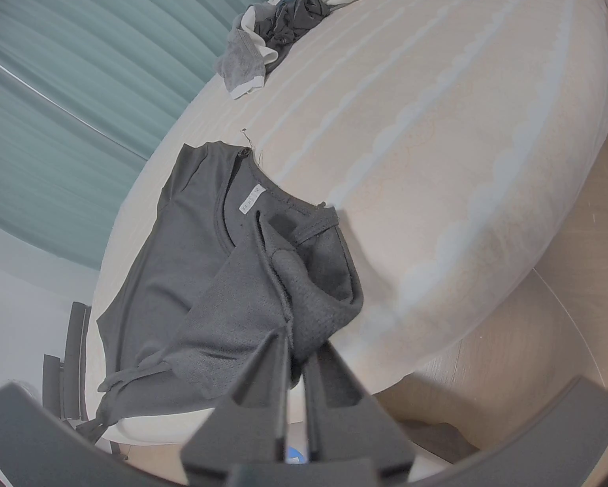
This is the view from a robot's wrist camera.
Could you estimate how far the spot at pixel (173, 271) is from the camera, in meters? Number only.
0.241
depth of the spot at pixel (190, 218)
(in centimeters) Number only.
26.8
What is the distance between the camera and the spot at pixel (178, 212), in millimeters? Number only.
304
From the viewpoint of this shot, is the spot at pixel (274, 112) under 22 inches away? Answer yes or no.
yes
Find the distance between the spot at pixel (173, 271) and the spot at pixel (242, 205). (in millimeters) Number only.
140
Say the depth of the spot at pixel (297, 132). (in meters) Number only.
0.201
